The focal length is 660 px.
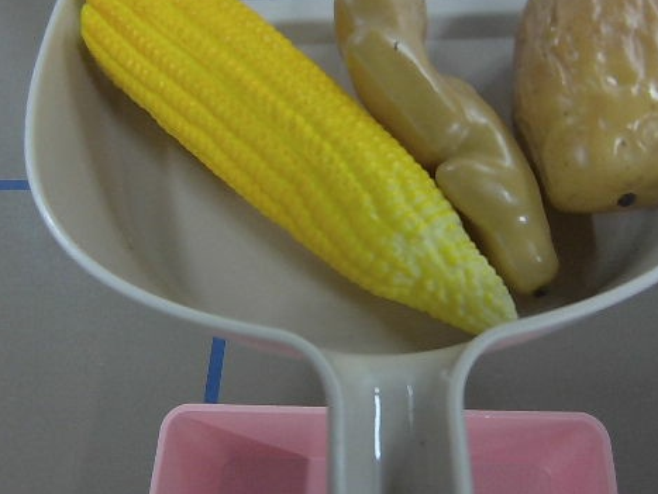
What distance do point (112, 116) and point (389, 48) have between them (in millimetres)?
94

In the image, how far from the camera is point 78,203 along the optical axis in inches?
7.07

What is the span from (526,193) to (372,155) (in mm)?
42

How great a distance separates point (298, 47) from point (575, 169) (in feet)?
0.333

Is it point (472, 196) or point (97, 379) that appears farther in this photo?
point (97, 379)

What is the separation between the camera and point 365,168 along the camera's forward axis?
172 mm

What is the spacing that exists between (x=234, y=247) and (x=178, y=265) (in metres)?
0.017

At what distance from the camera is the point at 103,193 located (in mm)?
197

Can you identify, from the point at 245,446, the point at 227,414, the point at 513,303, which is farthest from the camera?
the point at 245,446

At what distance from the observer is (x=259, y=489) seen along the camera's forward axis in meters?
0.439

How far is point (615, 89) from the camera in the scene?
167 mm

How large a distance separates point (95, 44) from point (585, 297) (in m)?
0.166

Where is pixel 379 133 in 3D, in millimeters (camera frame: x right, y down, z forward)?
(14, -32, 181)

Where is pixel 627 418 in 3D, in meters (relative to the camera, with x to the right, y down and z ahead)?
(0.203, 0.117, 0.443)

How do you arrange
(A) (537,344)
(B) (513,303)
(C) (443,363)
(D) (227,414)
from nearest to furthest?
(C) (443,363) → (B) (513,303) → (D) (227,414) → (A) (537,344)

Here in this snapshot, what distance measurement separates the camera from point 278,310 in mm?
189

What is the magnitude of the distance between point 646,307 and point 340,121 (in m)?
0.383

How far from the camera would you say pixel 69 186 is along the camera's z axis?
18.1 cm

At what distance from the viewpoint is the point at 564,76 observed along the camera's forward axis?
175 millimetres

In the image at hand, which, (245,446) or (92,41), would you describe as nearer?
(92,41)

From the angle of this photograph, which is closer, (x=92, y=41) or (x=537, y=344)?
(x=92, y=41)

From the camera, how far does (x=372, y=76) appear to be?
0.184 metres

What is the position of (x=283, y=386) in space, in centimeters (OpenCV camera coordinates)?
(-3.2, 10.0, 47.6)
